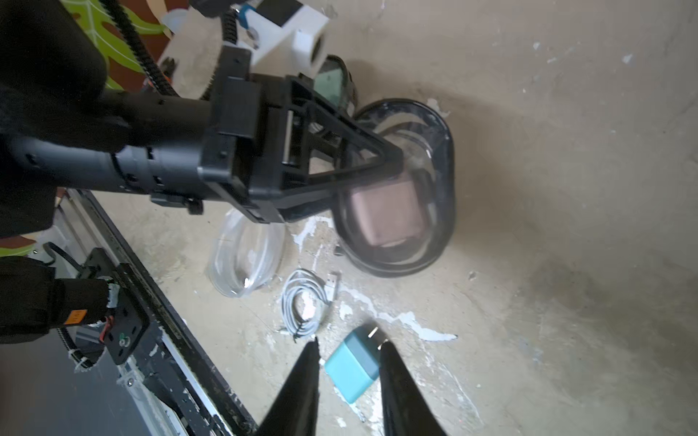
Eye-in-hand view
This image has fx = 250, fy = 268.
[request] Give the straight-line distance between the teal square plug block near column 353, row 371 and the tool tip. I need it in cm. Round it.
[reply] Approximately 14 centimeters.
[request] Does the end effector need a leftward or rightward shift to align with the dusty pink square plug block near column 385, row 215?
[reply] Right.
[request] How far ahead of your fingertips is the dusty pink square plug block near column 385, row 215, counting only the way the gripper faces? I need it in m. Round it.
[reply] Approximately 0.07 meters.
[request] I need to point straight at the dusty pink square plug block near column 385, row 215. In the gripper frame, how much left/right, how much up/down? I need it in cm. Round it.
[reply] Right: 2 centimeters and up: 2 centimeters.
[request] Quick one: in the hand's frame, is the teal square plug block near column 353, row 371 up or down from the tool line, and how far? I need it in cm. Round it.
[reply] Down: 12 centimeters.
